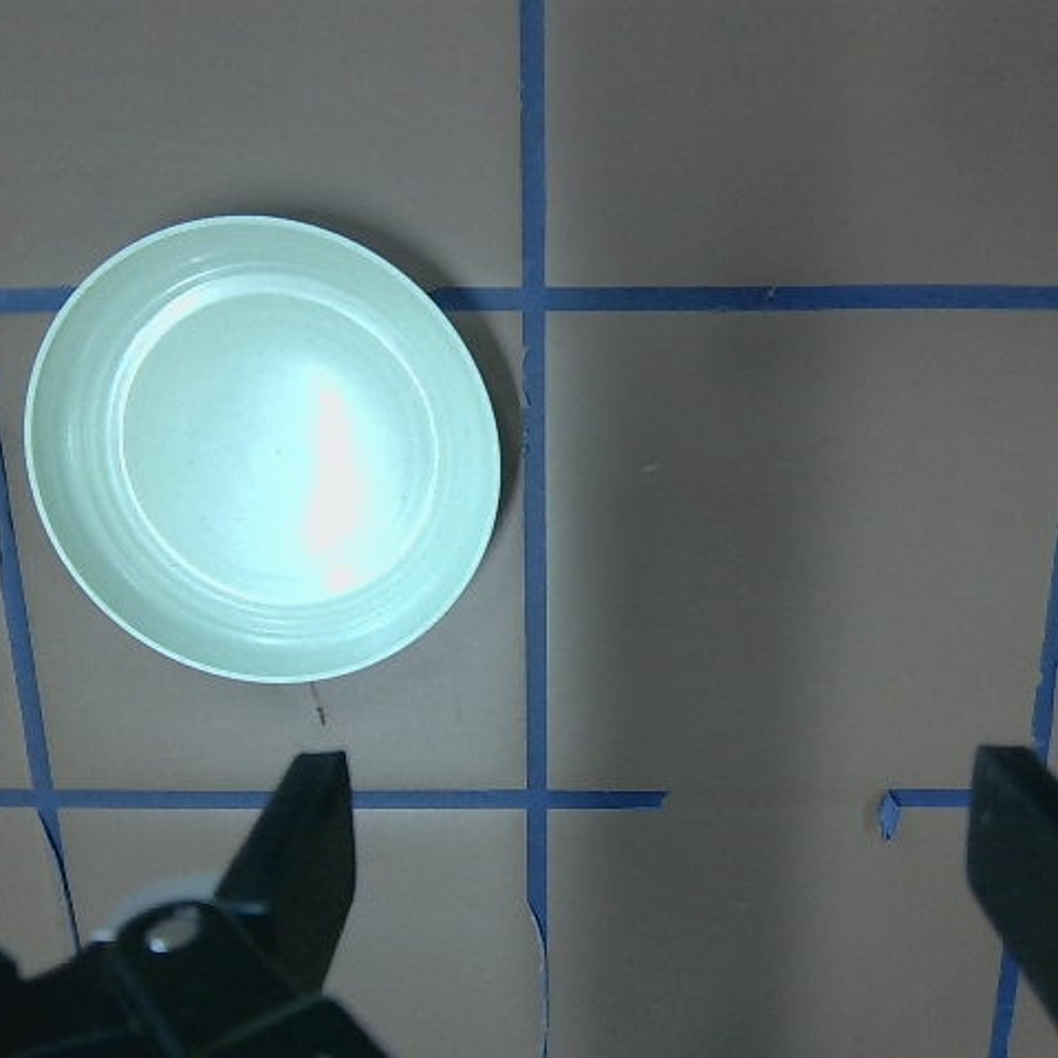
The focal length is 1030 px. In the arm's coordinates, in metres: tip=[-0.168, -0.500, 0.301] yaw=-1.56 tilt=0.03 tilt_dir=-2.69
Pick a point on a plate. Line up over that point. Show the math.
Plate: pixel (261, 430)
Where the gripper would land: (615, 453)
Error right in the image: about -0.153 m
Error up in the image: about 0.013 m
Image right, in the arm's axes = (cos(yaw), sin(yaw)) = (cos(-1.56), sin(-1.56)) = (0.011, -1.000)
Image up, in the arm's axes = (-sin(yaw), cos(yaw)) = (1.000, 0.011)
Move = error right * image right + error up * image up = -0.153 * (0.011, -1.000) + 0.013 * (1.000, 0.011) = (0.011, 0.153) m
Target = tip + move = (-0.168, -0.500) + (0.011, 0.153) = (-0.157, -0.347) m
Distance to move = sqrt(0.011^2 + 0.153^2) = 0.153 m
Already lined up (within 0.02 m)? 0.153 >= 0.02, so no
